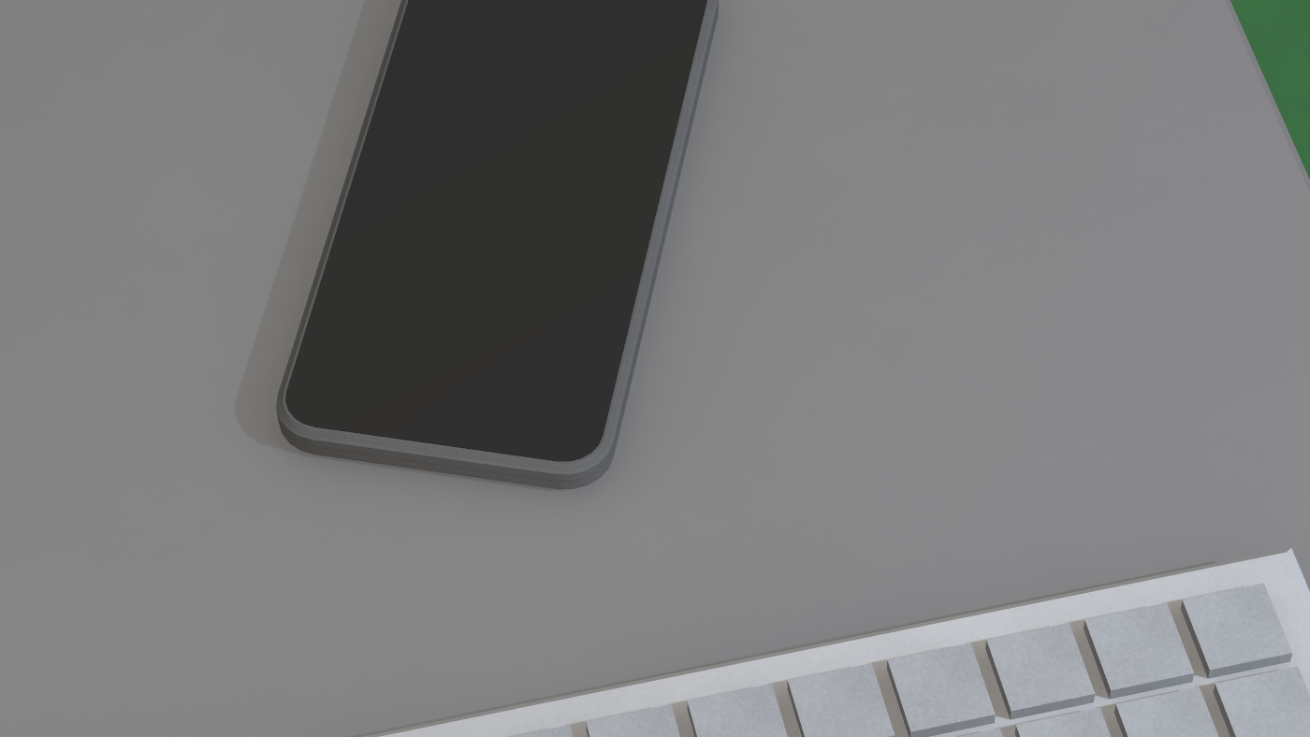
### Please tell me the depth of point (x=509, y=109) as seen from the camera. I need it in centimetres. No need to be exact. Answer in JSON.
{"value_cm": 73}

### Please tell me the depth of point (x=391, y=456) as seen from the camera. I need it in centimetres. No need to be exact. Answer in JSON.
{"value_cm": 68}

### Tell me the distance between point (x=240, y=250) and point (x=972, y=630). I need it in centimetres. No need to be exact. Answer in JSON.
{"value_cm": 18}

